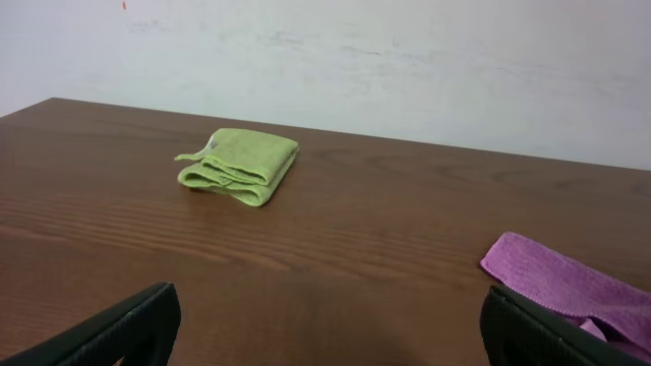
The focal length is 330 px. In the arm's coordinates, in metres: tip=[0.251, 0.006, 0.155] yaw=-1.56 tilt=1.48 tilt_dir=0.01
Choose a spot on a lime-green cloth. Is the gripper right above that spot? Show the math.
Lime-green cloth: at (245, 159)
Where the gripper would land: below the picture
Offset right in the picture ≈ -0.095 m
Offset up in the picture ≈ 0.312 m
Picture right, in the arm's axes = (cos(yaw), sin(yaw)) = (cos(-1.56), sin(-1.56)) = (0.011, -1.000)
Picture up, in the arm's axes = (-sin(yaw), cos(yaw)) = (1.000, 0.011)
Move = offset right · picture right + offset up · picture up = -0.095 · (0.011, -1.000) + 0.312 · (1.000, 0.011) = (0.311, 0.098) m
New position = tip + move = (0.251, 0.006) + (0.311, 0.098) = (0.562, 0.104) m
Distance to move = √(0.311² + 0.098²) = 0.326 m
Lined up (within 0.02 m)? 0.326 ≥ 0.02, so no
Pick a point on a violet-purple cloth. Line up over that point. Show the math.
Violet-purple cloth: at (568, 288)
Where the gripper would land: below the picture
Offset right in the picture ≈ 0.267 m
Offset up in the picture ≈ 0.170 m
Picture right, in the arm's axes = (cos(yaw), sin(yaw)) = (cos(-1.56), sin(-1.56)) = (0.011, -1.000)
Picture up, in the arm's axes = (-sin(yaw), cos(yaw)) = (1.000, 0.011)
Move = offset right · picture right + offset up · picture up = 0.267 · (0.011, -1.000) + 0.170 · (1.000, 0.011) = (0.173, -0.265) m
New position = tip + move = (0.251, 0.006) + (0.173, -0.265) = (0.424, -0.259) m
Distance to move = √(0.173² + (-0.265)²) = 0.316 m
Already lined up (within 0.02 m)? 0.316 ≥ 0.02, so no
